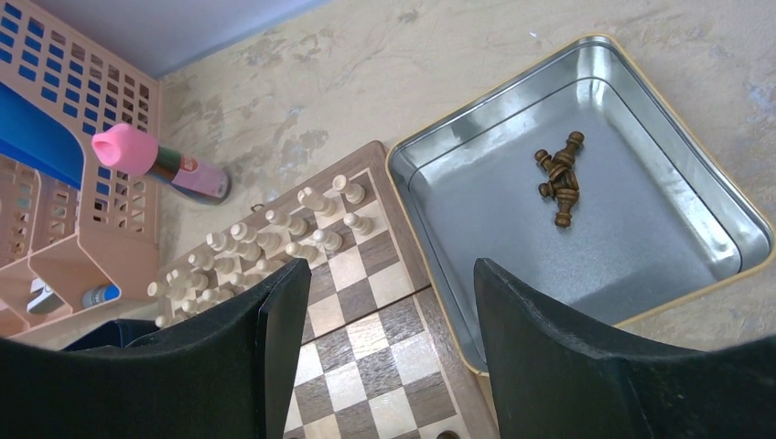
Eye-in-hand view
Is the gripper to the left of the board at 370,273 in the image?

No.

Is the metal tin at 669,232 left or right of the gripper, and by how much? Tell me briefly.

That's 186 mm to the right.

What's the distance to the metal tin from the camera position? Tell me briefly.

265 mm.

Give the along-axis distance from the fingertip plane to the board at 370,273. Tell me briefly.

About 89 mm.

